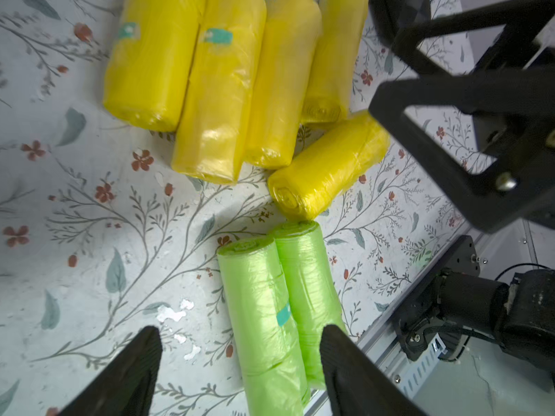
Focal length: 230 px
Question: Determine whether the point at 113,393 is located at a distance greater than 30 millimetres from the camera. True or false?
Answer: true

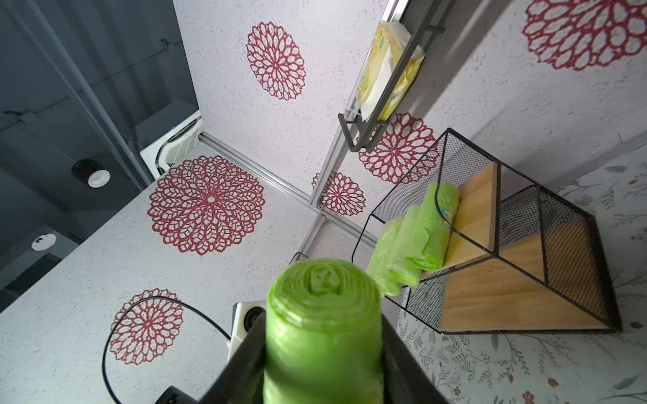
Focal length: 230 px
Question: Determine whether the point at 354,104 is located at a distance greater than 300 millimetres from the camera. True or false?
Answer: true

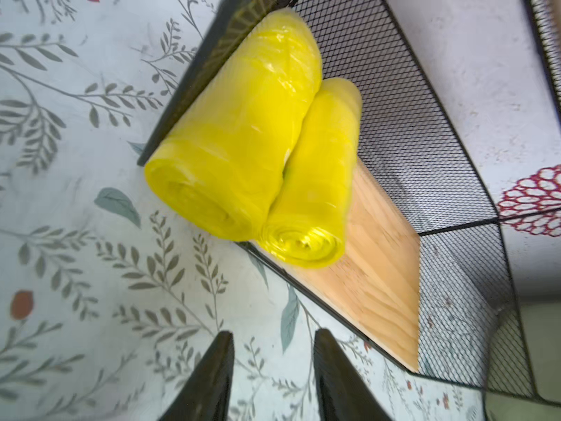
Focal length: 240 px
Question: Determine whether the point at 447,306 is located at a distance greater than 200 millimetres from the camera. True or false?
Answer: true

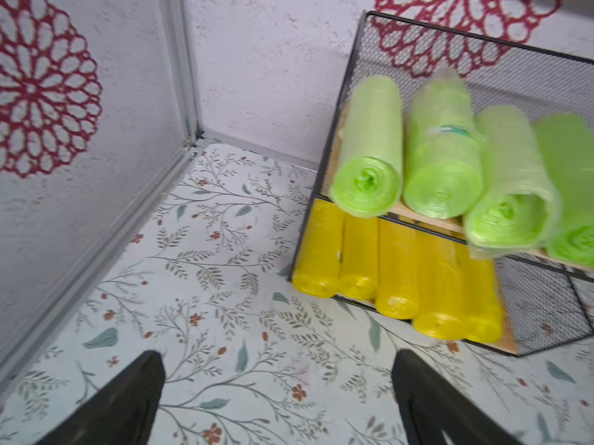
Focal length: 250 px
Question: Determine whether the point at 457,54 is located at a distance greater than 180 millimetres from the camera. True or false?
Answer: true

